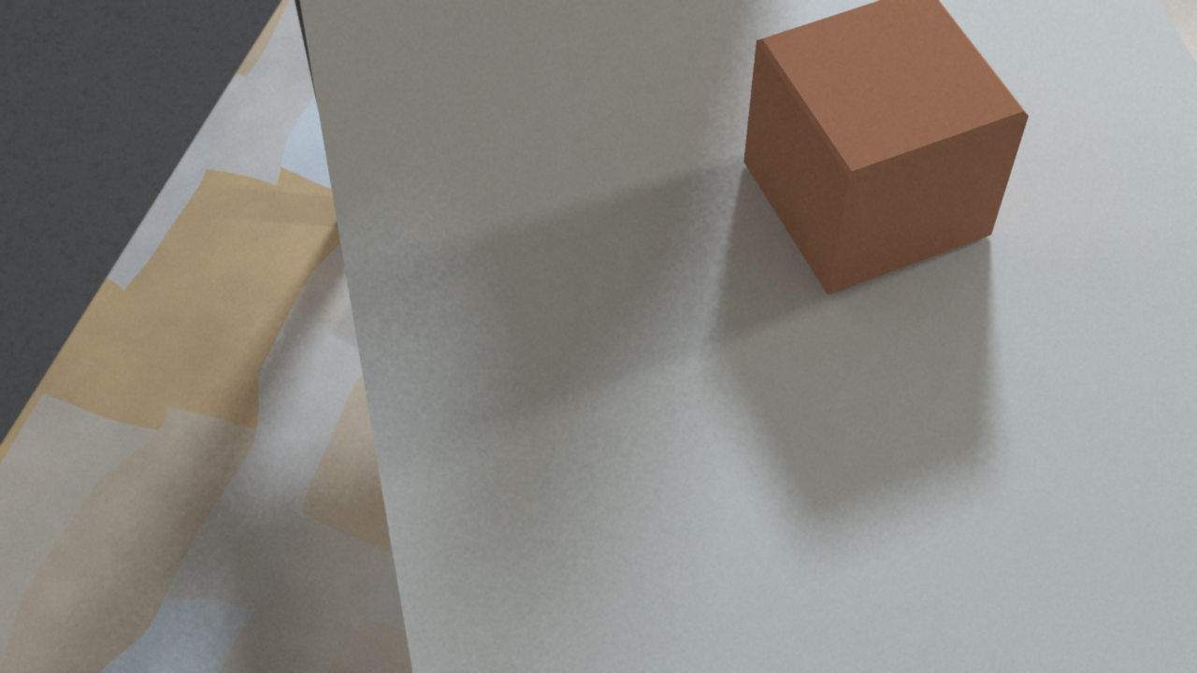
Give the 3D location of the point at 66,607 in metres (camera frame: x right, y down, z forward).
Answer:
(-0.232, 0.118, 0.716)

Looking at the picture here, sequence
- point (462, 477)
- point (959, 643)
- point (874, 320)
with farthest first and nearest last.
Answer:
point (874, 320), point (462, 477), point (959, 643)

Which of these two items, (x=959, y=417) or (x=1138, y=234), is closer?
(x=959, y=417)

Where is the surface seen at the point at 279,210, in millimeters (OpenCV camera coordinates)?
(-163, -64, 840)

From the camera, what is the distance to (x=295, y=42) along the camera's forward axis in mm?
907

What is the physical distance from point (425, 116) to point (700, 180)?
65 millimetres

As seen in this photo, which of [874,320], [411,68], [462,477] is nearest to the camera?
[462,477]

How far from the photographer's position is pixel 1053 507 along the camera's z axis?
31.9 centimetres

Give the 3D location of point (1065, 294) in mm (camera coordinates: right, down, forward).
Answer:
(99, -9, 347)

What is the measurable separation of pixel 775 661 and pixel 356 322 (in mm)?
112

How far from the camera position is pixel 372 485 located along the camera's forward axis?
0.75 m

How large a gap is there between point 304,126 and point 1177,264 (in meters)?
0.60

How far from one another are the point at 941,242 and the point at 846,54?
46 millimetres

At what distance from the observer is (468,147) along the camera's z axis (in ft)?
1.22

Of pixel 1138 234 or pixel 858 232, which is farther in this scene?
pixel 1138 234

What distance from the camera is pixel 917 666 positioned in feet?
0.98

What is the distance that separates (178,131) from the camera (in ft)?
5.63

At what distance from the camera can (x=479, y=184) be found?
365 mm

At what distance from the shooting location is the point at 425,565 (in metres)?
0.31

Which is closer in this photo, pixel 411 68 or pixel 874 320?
pixel 874 320

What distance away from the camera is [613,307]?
1.135 ft

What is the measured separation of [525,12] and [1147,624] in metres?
0.20

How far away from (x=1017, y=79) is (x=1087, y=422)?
0.305 feet
